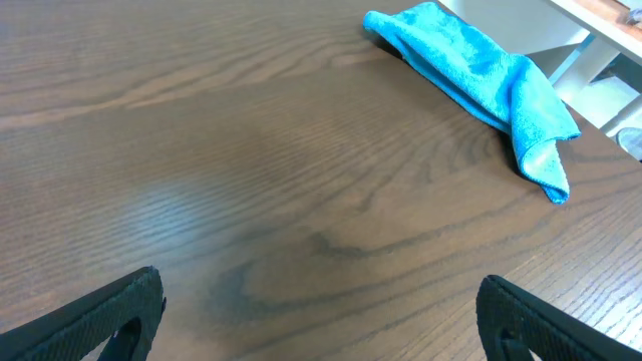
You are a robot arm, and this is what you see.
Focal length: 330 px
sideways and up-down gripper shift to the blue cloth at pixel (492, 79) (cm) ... right by 19.6, up by 2.1
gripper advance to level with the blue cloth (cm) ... 31.2
